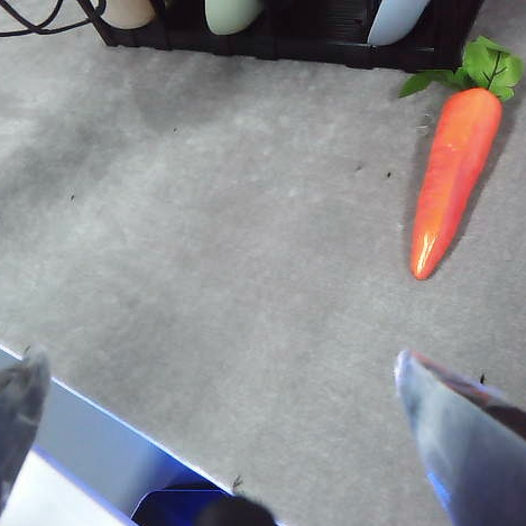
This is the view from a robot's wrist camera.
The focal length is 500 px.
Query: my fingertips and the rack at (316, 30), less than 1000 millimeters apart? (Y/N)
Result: Y
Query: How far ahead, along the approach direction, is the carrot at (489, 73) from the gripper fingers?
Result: Roughly 27.6 centimeters.
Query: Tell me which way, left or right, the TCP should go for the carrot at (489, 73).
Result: My answer: right.
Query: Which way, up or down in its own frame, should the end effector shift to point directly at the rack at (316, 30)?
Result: To aim directly at the rack at (316, 30), the end effector must shift, in its own frame, up.
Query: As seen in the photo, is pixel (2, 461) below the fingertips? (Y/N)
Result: Y.
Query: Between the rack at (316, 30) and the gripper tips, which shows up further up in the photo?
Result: The rack at (316, 30) is further up in the photo.
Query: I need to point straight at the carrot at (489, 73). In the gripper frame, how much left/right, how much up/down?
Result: It's 18.9 centimeters to the right and 7.0 centimeters up.
